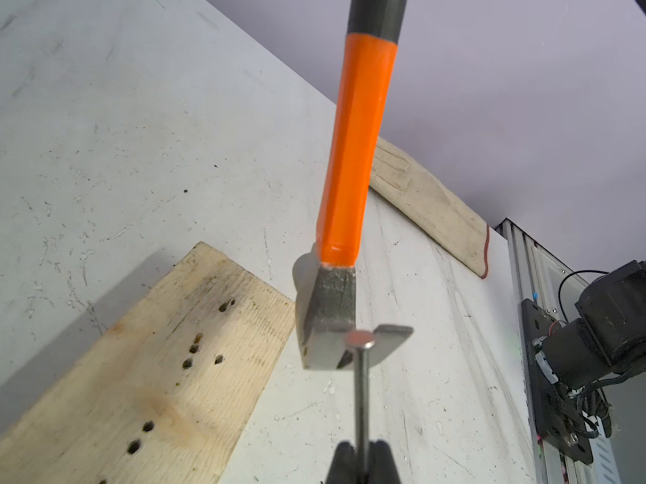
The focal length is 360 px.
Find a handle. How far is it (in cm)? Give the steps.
Position in the image: (344, 178)
Endpoints: (338, 98), (384, 107)
Span in the image = sqrt((384 - 338)**2 + (107 - 98)**2) = 47 px
Physical span ~ 1.5 cm
Distance from the camera = focal length * physical span / span in the image = 360 * 1.5 / 47 = 11.5 cm
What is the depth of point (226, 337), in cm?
20.6
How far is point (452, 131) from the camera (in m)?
0.63
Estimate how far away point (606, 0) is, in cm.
49.2
